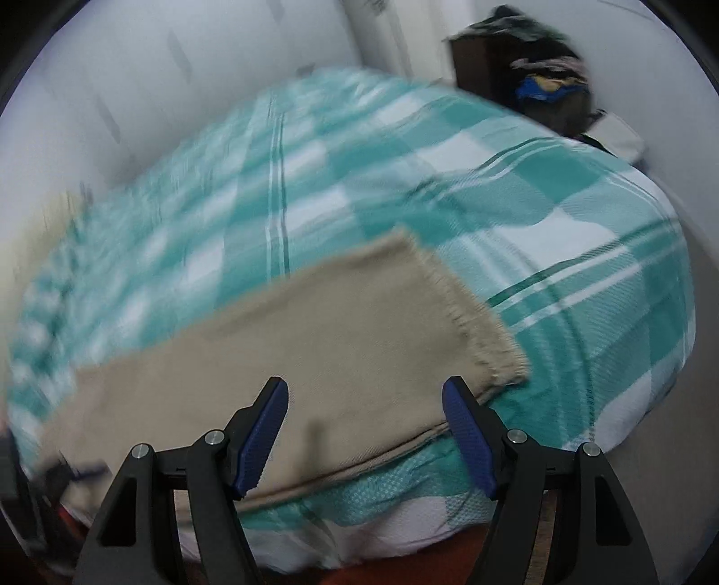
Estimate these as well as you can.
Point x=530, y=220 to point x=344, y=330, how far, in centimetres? Estimated: 17.6 centimetres.
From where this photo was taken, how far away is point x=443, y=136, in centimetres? It's 30.6 centimetres away.
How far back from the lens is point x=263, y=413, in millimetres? Estimated at 90 millimetres.
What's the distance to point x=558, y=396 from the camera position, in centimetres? Somewhere near 11.1 centimetres.
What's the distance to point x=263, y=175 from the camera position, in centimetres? It's about 44.2 centimetres away.
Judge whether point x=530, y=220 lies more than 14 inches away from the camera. No
